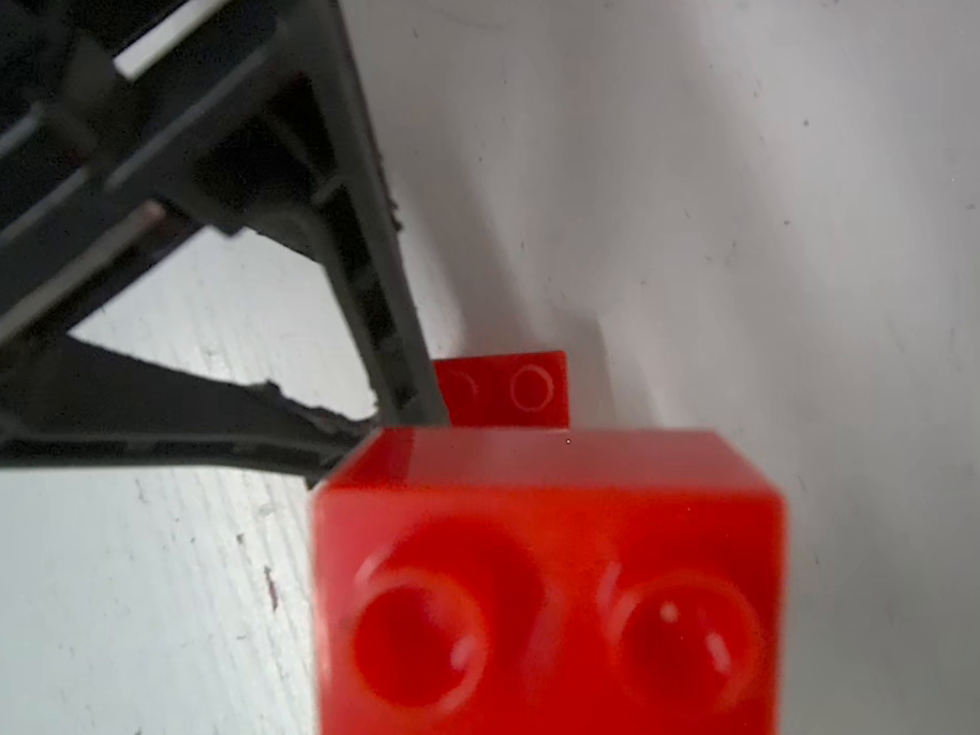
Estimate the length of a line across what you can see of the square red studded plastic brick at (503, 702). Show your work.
Physical size: about 3.7 cm
Opposite edges: (321, 701), (776, 705)
Size in the image = sqrt((776 - 321)^2 + (705 - 701)^2) = 455 px
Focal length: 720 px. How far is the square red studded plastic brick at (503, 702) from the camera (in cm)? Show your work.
Distance = focal length * physical size / size in the image = 720 * 3.7 / 455 = 5.9 cm
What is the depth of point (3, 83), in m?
0.063
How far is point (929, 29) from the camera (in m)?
0.173
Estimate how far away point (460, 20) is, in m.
0.178
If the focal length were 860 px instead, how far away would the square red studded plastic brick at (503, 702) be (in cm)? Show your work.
Distance = focal length * physical size / size in the image = 860 * 3.7 / 455 = 7.0 cm
